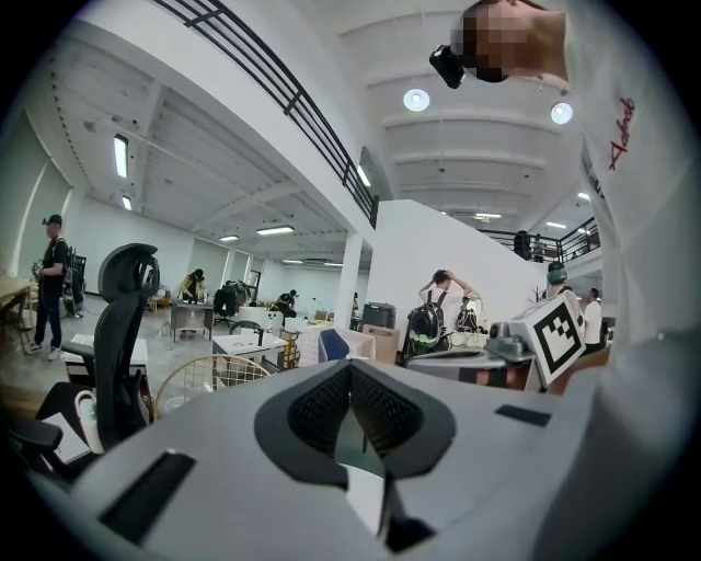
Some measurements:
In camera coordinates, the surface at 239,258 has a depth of 545 cm.
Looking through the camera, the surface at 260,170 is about 193 cm away.
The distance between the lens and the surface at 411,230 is 371 cm.
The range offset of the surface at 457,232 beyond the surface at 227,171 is 140 cm.
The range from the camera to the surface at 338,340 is 140 cm.
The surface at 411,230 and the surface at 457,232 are 107 cm apart.
